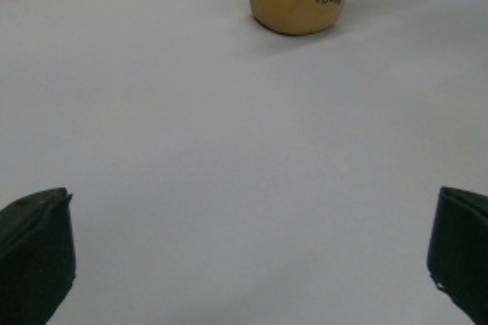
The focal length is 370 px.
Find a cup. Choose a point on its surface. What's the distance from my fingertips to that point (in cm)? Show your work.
Where the fingertips would meet: pixel (243, 203), depth ≈ 11.4 cm
Cup: pixel (299, 2), depth ≈ 30.2 cm
Ahead = object depth − fingertip depth = 30.2 − 11.4 = 18.8 cm
Right of the fingertips ≈ 6.2 cm
Down from the fingertips ≈ -15.1 cm
Straight-line distance = √(ahead² + right² + down²) = √(18.8² + 6.2² + (-15.1)²) = 24.9 cm
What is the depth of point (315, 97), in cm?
25.8
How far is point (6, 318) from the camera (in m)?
0.07
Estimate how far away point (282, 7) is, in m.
0.31
